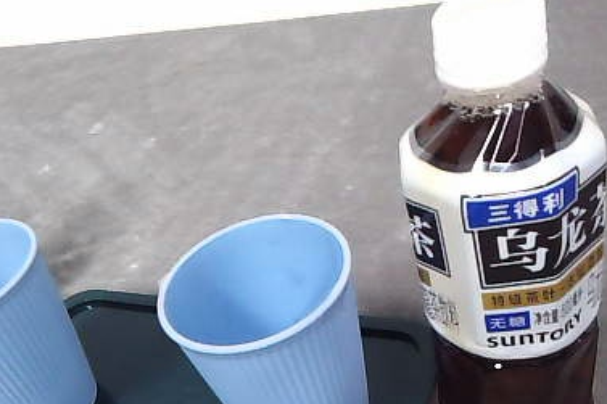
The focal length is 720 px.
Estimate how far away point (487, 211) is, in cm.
20.8
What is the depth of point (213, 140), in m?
0.607
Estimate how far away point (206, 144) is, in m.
0.607
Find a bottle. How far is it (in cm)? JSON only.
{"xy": [503, 164], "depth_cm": 20.4}
